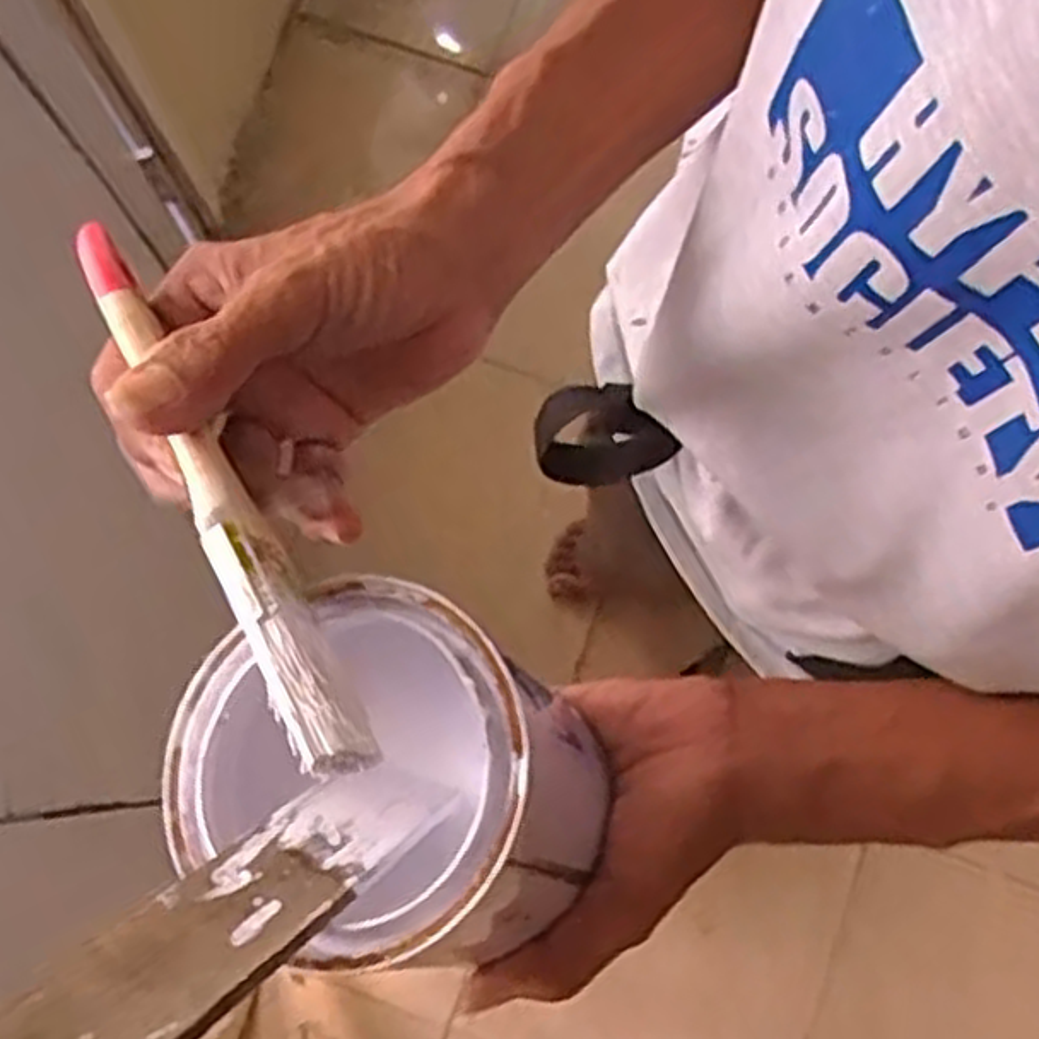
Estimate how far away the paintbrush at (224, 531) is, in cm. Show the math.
Opposite edges: (92, 220), (347, 773)
True size across the view ≈ 16.1 cm
Apparent size = √((347 − 92)² + (773 − 220)²) = 609 px
Focal length ≈ 1130 px
Distance = focal length × true size ÷ apparent size = 1130 × 16.1 ÷ 609 = 29.9 cm
